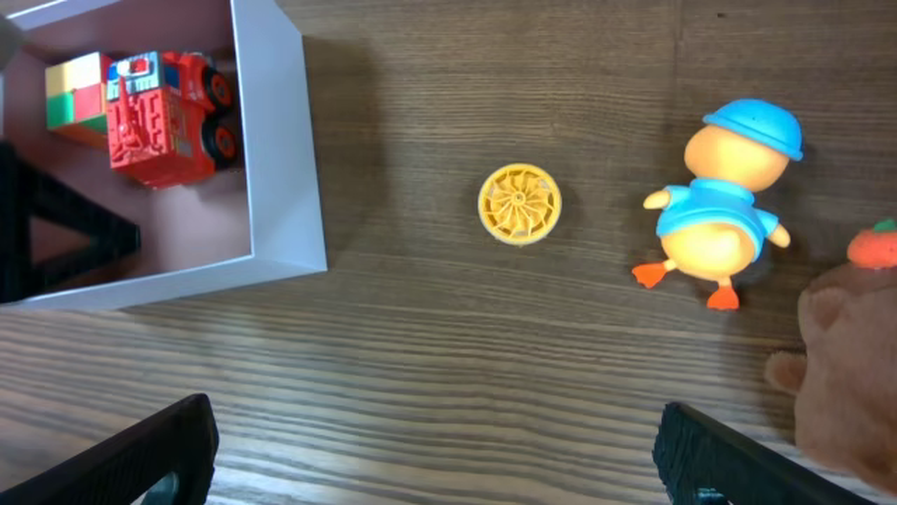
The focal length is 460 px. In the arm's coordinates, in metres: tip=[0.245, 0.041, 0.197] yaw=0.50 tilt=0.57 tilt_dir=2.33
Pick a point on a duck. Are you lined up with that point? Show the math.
Duck: pixel (715, 230)
Spot straight below the gripper: (496, 342)
Offset right in the picture ≈ 0.120 m
Offset up in the picture ≈ 0.065 m
Picture right, in the arm's axes = (cos(yaw), sin(yaw)) = (cos(0.50), sin(0.50)) = (0.878, 0.479)
Picture up, in the arm's axes = (-sin(yaw), cos(yaw)) = (-0.479, 0.878)
Move = offset right × picture right + offset up × picture up = 0.120 × (0.878, 0.479) + 0.065 × (-0.479, 0.878) = (0.074, 0.115) m
New position = tip + move = (0.245, 0.041) + (0.074, 0.115) = (0.319, 0.156) m
Distance to move = √(0.074² + 0.115²) = 0.137 m
Lined up (within 0.02 m)? 0.137 ≥ 0.02, so no
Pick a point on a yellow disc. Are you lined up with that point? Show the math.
Yellow disc: pixel (519, 204)
Spot straight below the gripper: (496, 342)
Offset right in the picture ≈ 0.016 m
Offset up in the picture ≈ 0.087 m
Picture right, in the arm's axes = (cos(yaw), sin(yaw)) = (cos(0.50), sin(0.50)) = (0.878, 0.479)
Picture up, in the arm's axes = (-sin(yaw), cos(yaw)) = (-0.479, 0.878)
Move = offset right × picture right + offset up × picture up = 0.016 × (0.878, 0.479) + 0.087 × (-0.479, 0.878) = (-0.028, 0.084) m
New position = tip + move = (0.245, 0.041) + (-0.028, 0.084) = (0.217, 0.125) m
Distance to move = √((-0.028)² + 0.084²) = 0.089 m
Lined up (within 0.02 m)? 0.089 ≥ 0.02, so no
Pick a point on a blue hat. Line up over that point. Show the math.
Blue hat: pixel (758, 119)
Spot straight below the gripper: (496, 342)
Offset right in the picture ≈ 0.143 m
Offset up in the picture ≈ 0.124 m
Picture right, in the arm's axes = (cos(yaw), sin(yaw)) = (cos(0.50), sin(0.50)) = (0.878, 0.479)
Picture up, in the arm's axes = (-sin(yaw), cos(yaw)) = (-0.479, 0.878)
Move = offset right × picture right + offset up × picture up = 0.143 × (0.878, 0.479) + 0.124 × (-0.479, 0.878) = (0.066, 0.177) m
New position = tip + move = (0.245, 0.041) + (0.066, 0.177) = (0.311, 0.218) m
Distance to move = √(0.066² + 0.177²) = 0.189 m
Lined up already (within 0.02 m)? 0.189 ≥ 0.02, so no
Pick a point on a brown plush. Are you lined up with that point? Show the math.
Brown plush: pixel (843, 378)
Spot straight below the gripper: (496, 342)
Offset right in the picture ≈ 0.173 m
Offset up in the picture ≈ -0.010 m
Picture right, in the arm's axes = (cos(yaw), sin(yaw)) = (cos(0.50), sin(0.50)) = (0.878, 0.479)
Picture up, in the arm's axes = (-sin(yaw), cos(yaw)) = (-0.479, 0.878)
Move = offset right × picture right + offset up × picture up = 0.173 × (0.878, 0.479) + (-0.010) × (-0.479, 0.878) = (0.157, 0.074) m
New position = tip + move = (0.245, 0.041) + (0.157, 0.074) = (0.402, 0.115) m
Distance to move = √(0.157² + 0.074²) = 0.174 m
Lined up (within 0.02 m)? 0.174 ≥ 0.02, so no
